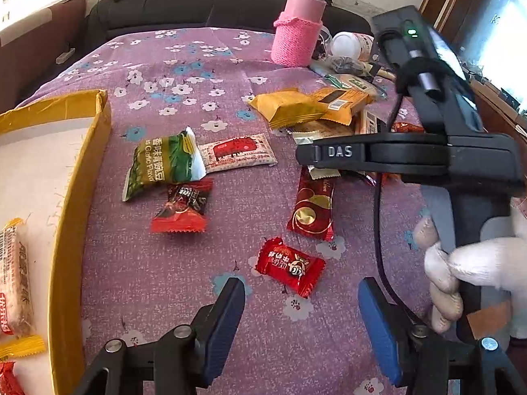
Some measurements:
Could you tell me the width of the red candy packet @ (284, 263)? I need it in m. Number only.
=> 0.023
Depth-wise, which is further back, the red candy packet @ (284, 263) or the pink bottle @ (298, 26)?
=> pink bottle
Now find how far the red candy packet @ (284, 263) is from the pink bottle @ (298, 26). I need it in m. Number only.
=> 0.404
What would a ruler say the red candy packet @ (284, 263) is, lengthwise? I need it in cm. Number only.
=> 4.1
